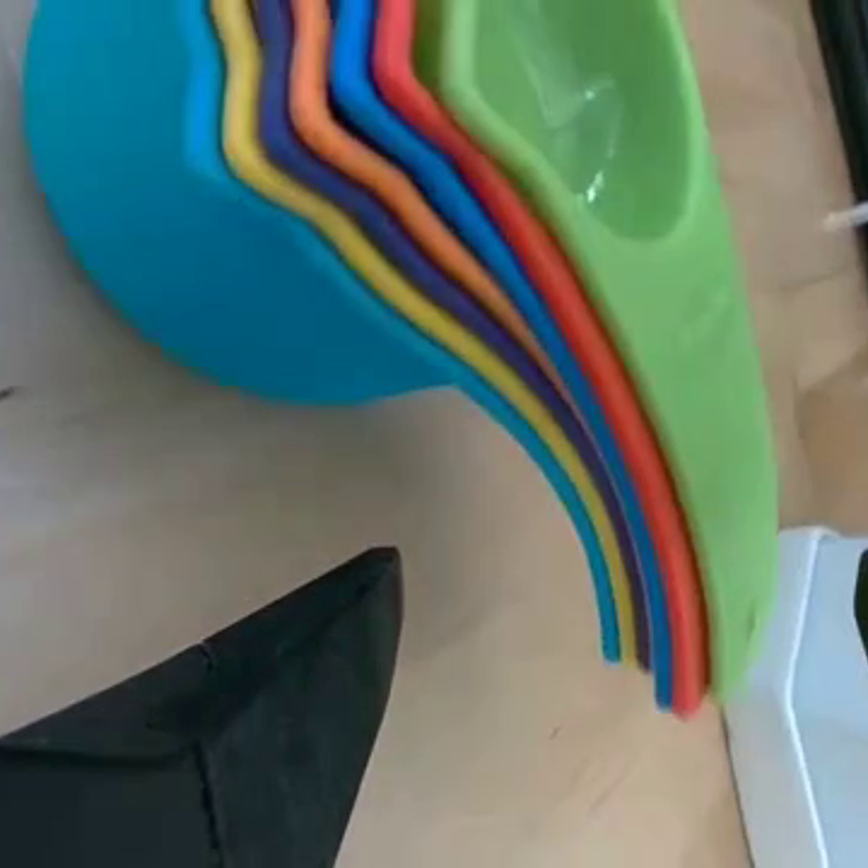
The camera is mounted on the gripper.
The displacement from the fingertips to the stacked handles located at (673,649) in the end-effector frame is 0.9 centimeters to the right, 1.8 centimeters down and 0.8 centimeters forward.
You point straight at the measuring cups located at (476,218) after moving 1.9 centimeters to the left and 4.9 centimeters up.
